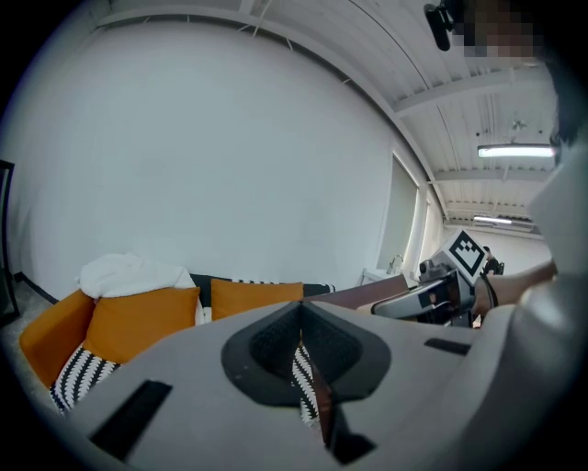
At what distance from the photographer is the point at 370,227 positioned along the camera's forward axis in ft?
4.304

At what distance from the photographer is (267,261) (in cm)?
87.3

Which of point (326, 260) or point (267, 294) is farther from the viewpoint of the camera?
point (326, 260)

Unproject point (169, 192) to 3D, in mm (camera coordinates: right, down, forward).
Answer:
(-679, -227, 580)

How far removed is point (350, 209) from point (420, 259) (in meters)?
2.751

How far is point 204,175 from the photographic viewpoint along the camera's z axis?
657 millimetres

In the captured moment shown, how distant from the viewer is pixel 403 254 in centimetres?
214.9

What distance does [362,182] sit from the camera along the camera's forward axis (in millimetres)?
1198

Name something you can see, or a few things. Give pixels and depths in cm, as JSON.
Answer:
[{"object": "book", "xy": [367, 294], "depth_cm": 17.6}]

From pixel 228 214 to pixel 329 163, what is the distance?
2.746 ft

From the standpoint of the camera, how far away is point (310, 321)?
0.090 metres

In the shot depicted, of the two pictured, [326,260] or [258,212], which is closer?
[258,212]

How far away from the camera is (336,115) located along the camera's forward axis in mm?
1004

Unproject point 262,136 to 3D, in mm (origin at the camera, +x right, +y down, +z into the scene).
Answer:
(-213, -630, 770)

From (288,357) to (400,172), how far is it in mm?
2686

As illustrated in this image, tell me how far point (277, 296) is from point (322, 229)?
1.892 ft

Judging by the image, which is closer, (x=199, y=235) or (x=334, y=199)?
(x=199, y=235)

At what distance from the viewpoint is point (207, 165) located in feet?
2.149
